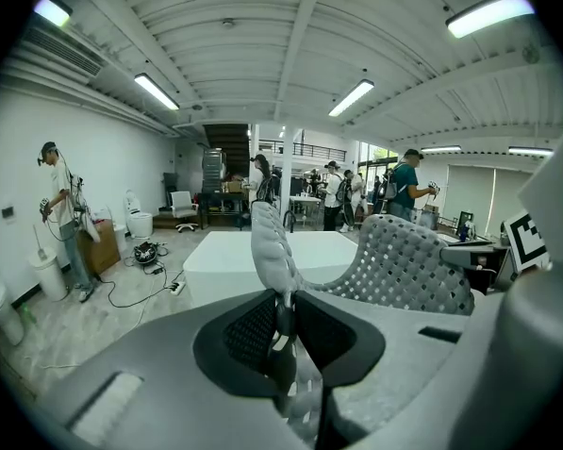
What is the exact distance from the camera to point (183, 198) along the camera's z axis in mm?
3175

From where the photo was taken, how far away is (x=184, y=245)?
2.412m

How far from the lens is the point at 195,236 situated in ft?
9.497

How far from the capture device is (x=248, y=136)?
4158 mm

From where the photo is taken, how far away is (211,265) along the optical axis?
2.872ft

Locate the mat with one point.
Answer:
(402, 261)

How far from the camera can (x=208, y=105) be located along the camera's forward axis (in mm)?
2626

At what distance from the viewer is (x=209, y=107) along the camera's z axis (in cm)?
270.4

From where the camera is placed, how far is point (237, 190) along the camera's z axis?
11.909 feet

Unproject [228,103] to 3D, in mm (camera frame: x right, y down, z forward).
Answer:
(-1265, -2850, 2637)

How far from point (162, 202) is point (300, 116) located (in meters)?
4.878

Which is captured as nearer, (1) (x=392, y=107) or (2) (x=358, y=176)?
(1) (x=392, y=107)

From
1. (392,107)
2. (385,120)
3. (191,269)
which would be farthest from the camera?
(385,120)

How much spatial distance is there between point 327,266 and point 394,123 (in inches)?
164.24

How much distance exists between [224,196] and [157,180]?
237.2cm

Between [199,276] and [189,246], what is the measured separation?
6.557 ft

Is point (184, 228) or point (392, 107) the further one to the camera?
point (184, 228)

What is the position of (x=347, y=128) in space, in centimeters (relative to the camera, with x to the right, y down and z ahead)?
(186.8, -276.8, 337.9)
